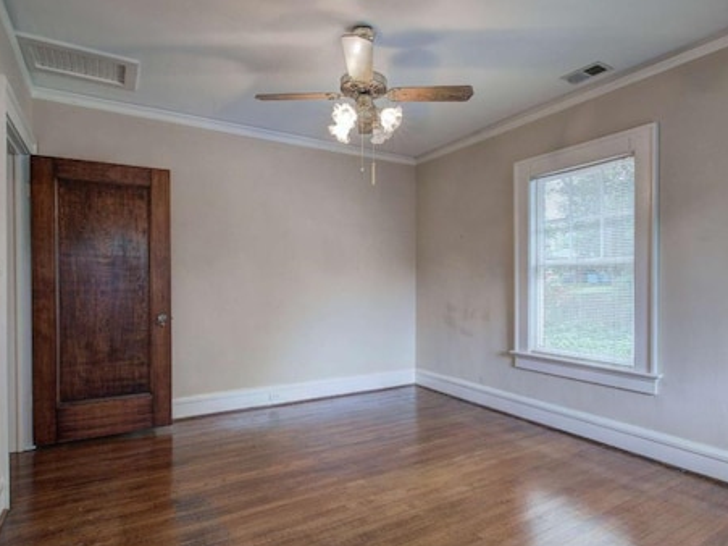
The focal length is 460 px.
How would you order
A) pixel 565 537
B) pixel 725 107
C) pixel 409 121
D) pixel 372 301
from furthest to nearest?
1. pixel 372 301
2. pixel 409 121
3. pixel 725 107
4. pixel 565 537

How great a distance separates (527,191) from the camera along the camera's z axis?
4.07m

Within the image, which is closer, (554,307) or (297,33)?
(297,33)

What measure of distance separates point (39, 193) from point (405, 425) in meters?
3.35

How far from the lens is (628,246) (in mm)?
3282

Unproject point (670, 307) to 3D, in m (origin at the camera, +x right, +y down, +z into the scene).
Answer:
(2.07, 0.24, 3.02)

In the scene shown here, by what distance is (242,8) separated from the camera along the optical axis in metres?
2.65

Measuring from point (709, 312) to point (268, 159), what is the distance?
12.7ft

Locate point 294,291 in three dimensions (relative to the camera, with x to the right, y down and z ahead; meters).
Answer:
(-0.70, 0.20, 4.77)

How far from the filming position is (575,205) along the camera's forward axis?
372cm

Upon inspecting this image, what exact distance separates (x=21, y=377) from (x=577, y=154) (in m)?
4.55

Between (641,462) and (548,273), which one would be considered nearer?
(641,462)

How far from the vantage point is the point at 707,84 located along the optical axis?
2851 millimetres

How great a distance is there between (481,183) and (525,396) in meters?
2.09

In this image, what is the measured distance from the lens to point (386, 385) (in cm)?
529

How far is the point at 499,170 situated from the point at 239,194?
2496 millimetres

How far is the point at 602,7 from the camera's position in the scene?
100 inches

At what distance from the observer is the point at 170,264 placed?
3930 mm

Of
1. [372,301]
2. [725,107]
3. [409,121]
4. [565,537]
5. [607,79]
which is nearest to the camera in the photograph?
[565,537]

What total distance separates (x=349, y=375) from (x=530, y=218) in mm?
2516

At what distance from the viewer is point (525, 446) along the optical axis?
11.2 ft

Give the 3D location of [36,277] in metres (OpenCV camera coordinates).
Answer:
(-2.38, 0.04, 3.46)
